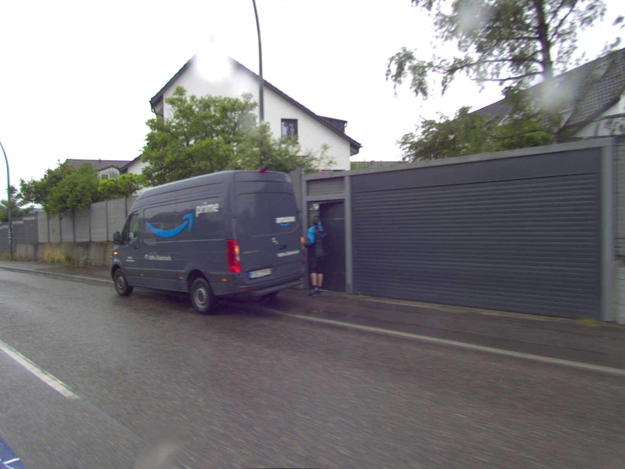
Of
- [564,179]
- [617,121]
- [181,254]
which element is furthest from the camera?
[617,121]

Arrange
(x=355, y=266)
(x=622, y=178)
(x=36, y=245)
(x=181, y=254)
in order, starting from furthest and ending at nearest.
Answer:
1. (x=36, y=245)
2. (x=355, y=266)
3. (x=181, y=254)
4. (x=622, y=178)

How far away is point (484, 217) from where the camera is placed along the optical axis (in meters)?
7.11

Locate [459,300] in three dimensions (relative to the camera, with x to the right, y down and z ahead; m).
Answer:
(2.69, 1.19, 7.37)

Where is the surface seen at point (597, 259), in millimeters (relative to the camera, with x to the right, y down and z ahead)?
(4280, 368, 6148)

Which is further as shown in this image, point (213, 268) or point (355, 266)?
point (355, 266)

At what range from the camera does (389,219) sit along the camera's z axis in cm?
826

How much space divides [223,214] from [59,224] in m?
18.2

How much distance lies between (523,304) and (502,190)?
74.5 inches

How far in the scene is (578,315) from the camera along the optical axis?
6.32 meters

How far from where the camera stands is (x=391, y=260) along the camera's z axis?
26.9ft

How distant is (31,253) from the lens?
75.3 ft

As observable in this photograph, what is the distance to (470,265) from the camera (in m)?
7.24

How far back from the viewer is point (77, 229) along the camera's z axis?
18.8 m

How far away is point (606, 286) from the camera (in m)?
6.10

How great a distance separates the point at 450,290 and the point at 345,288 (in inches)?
92.8

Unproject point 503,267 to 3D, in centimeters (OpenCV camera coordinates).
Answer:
(329, 55, 694)

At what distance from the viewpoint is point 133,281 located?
9.26 meters

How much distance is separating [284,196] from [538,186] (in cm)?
437

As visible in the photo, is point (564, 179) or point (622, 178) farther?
point (564, 179)

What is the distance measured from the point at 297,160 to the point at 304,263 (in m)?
3.36

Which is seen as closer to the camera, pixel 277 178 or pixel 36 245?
pixel 277 178

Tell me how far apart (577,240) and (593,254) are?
29 cm
